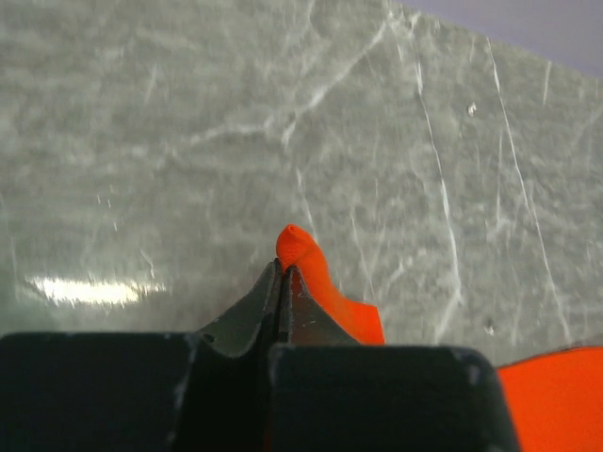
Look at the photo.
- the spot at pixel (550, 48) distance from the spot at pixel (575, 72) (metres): 0.049
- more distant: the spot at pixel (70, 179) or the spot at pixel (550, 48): spot at pixel (550, 48)
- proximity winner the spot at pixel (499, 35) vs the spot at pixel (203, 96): spot at pixel (203, 96)
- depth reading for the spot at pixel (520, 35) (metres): 0.382
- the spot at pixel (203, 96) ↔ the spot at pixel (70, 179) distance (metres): 0.098
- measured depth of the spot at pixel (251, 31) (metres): 0.271
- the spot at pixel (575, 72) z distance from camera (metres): 0.419
